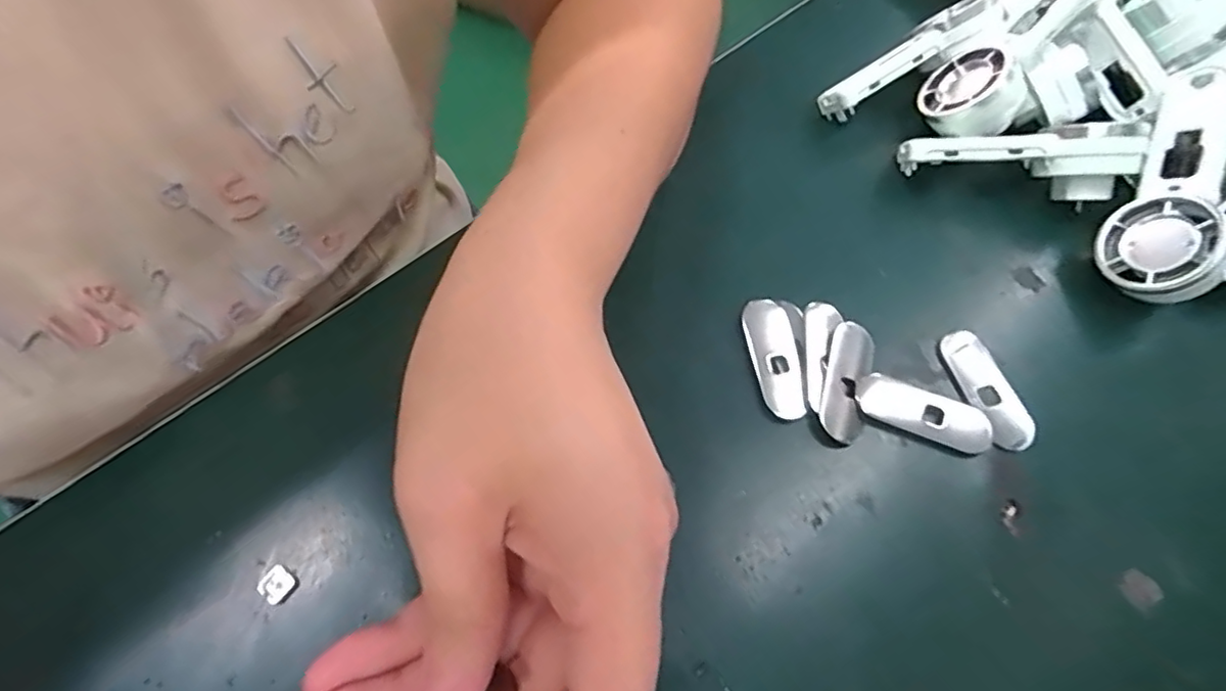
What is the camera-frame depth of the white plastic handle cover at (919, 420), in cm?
23.7
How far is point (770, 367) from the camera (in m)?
0.246
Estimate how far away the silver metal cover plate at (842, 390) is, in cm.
24.3
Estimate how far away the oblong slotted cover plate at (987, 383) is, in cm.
24.2
